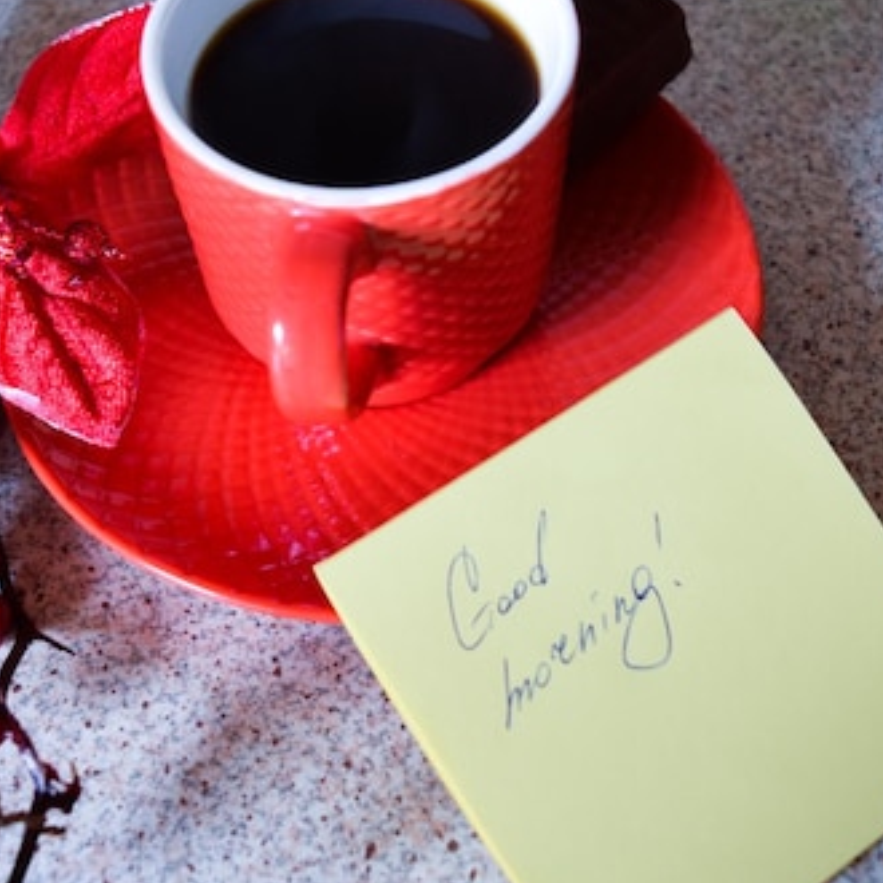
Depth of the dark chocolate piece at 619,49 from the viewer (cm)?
34.1 cm
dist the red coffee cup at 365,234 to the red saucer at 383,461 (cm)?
4.8 cm
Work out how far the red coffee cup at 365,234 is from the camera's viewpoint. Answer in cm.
29.6 cm
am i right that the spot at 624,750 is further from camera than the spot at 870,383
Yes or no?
no
